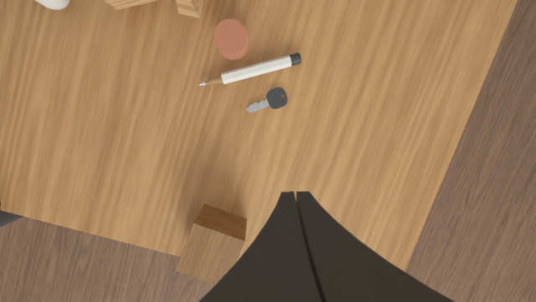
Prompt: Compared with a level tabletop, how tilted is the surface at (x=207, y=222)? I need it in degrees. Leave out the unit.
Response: 89

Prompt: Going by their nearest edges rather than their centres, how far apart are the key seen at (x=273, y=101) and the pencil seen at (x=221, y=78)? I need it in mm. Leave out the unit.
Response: 16

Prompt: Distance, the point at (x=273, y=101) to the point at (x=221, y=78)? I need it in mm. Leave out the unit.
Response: 57

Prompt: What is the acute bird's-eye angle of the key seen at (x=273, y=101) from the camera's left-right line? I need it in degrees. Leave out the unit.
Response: 21

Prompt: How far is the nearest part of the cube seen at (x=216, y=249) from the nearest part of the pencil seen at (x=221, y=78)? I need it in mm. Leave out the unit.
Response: 124

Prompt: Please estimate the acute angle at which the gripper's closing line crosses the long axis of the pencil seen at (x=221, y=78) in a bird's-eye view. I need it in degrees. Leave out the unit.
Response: 14

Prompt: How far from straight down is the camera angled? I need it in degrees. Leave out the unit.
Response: 9

